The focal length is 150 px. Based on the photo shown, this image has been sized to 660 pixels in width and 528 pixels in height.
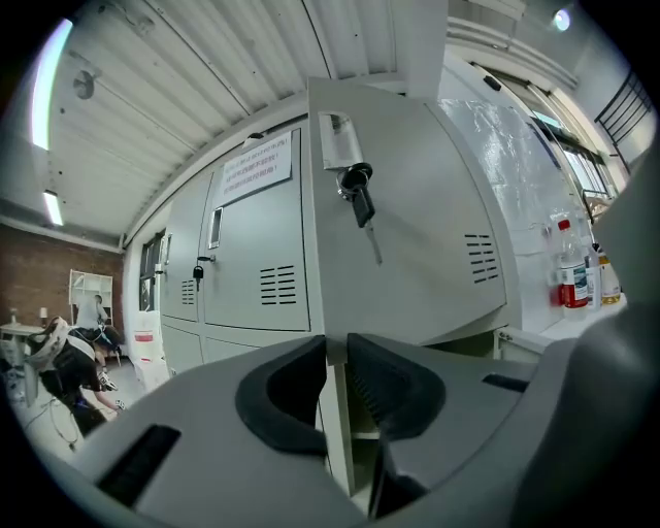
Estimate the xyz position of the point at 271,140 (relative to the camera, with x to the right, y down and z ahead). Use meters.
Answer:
(-0.147, -0.294, 0.308)

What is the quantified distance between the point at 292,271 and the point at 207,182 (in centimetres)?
41.4

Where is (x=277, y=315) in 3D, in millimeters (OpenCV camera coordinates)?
(-86, 85, 233)

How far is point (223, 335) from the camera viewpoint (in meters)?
0.26

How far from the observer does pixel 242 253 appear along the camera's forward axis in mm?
271

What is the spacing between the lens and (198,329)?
0.28 metres

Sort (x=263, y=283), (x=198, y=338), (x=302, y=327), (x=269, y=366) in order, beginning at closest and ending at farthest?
(x=269, y=366) → (x=302, y=327) → (x=263, y=283) → (x=198, y=338)

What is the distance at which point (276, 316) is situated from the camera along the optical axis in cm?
23.3

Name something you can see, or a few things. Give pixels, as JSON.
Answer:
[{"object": "door", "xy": [413, 238]}]

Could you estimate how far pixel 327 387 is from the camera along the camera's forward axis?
0.19 m

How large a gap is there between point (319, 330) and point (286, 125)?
1.44 m

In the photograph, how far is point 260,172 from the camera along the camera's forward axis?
29.4cm

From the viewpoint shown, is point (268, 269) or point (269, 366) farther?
point (268, 269)

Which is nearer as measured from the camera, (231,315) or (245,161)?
(231,315)

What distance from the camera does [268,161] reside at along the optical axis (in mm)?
294

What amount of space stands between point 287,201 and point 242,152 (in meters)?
0.26

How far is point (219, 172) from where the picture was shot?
13.69 inches

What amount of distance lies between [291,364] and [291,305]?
0.17 m
